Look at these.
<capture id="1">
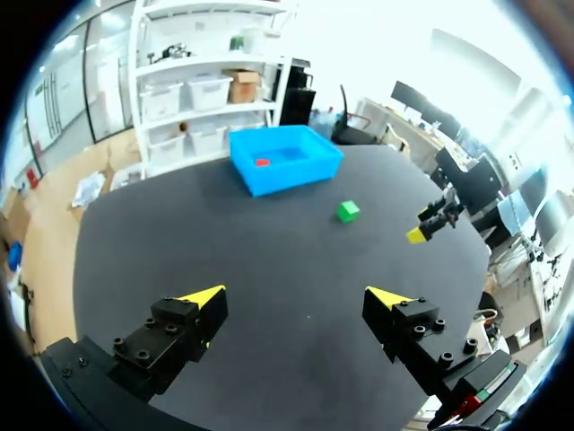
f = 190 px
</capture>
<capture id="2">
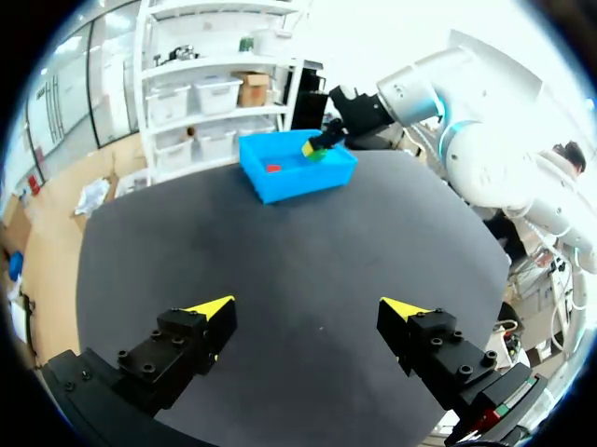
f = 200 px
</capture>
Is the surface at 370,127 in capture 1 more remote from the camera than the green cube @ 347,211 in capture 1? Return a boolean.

True

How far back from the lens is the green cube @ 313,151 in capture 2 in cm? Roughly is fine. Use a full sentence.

The green cube @ 313,151 in capture 2 sits 35 centimetres from the camera.

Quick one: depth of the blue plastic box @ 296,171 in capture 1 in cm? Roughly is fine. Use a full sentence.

The distance between the lens and the blue plastic box @ 296,171 in capture 1 is 38 centimetres.

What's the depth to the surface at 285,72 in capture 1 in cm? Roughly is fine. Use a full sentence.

Measured from the camera, the surface at 285,72 in capture 1 is 112 centimetres away.

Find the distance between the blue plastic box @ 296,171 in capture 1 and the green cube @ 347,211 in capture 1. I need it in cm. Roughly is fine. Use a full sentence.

distance from the blue plastic box @ 296,171 in capture 1 to the green cube @ 347,211 in capture 1 is roughly 13 centimetres

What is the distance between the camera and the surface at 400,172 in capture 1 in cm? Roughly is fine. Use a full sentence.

The distance between the lens and the surface at 400,172 in capture 1 is 61 centimetres.

